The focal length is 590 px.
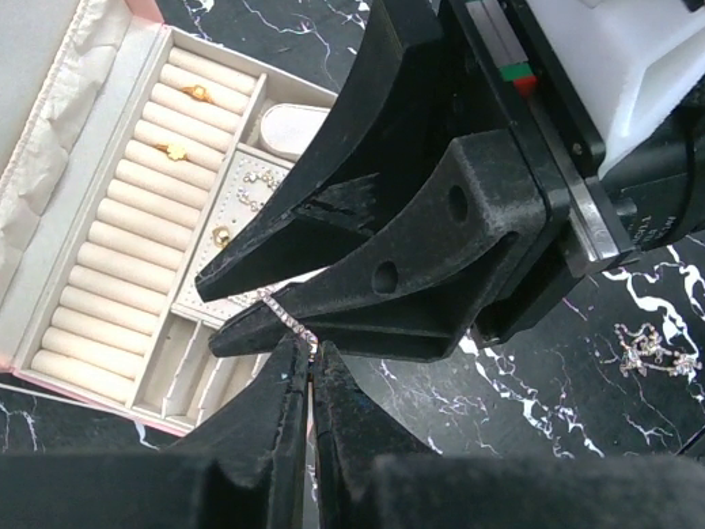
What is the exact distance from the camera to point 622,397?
477 millimetres

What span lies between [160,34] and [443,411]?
325 mm

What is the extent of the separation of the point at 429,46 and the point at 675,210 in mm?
78

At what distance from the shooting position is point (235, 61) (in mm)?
368

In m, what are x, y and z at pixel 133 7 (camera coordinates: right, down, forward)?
(-0.131, -0.153, 0.345)

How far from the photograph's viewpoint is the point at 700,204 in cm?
15.5

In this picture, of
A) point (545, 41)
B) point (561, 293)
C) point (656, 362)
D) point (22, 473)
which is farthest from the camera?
point (656, 362)

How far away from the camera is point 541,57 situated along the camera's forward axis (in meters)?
0.12

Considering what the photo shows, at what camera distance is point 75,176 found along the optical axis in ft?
1.09

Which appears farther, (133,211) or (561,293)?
(133,211)

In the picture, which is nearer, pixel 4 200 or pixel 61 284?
pixel 4 200

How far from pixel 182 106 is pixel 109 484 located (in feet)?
1.20

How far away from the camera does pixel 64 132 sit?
31.6cm

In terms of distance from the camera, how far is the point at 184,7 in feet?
1.46

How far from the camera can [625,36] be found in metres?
0.10

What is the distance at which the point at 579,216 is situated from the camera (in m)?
0.12

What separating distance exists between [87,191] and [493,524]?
0.35 m

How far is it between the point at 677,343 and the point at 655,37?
0.46 metres

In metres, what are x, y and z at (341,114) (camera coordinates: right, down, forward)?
(-0.003, -0.040, 0.158)

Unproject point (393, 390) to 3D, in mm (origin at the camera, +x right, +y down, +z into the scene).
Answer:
(30, 94, 439)

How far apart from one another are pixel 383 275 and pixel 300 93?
0.25m

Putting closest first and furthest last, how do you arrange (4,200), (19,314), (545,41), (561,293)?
1. (545,41)
2. (561,293)
3. (4,200)
4. (19,314)

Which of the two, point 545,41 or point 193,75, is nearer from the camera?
point 545,41
